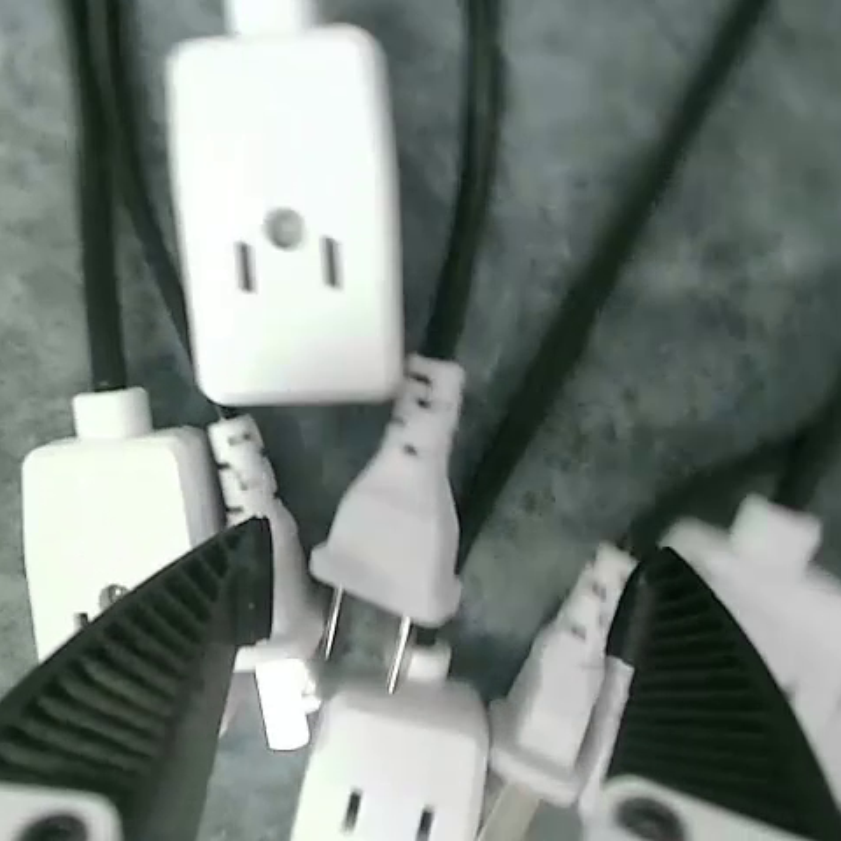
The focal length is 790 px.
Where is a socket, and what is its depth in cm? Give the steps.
Location: (381, 778)
Edge pixels: (309, 759), (486, 759)
Size in the image = 486 - 309 = 177 px
True size ~ 2.8 cm
Distance = focal length * true size / size in the image = 790 * 2.8 / 177 = 12.5 cm
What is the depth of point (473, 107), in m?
0.122
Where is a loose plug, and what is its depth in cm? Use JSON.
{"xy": [389, 528], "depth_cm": 12.2}
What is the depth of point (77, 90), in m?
0.126
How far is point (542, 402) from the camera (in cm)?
13.0
